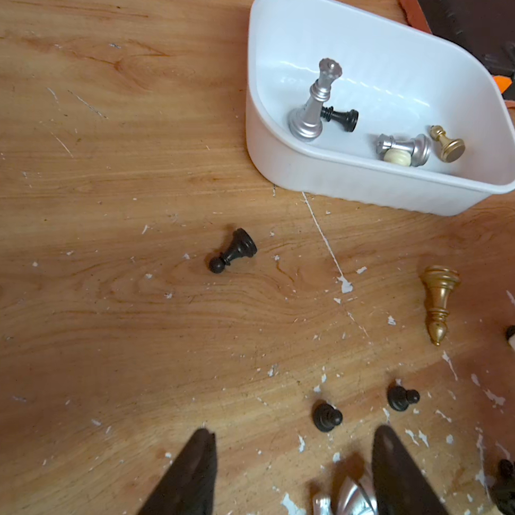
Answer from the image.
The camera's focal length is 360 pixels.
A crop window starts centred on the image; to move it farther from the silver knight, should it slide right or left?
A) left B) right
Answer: A
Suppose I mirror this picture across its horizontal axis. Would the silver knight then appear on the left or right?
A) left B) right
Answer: B
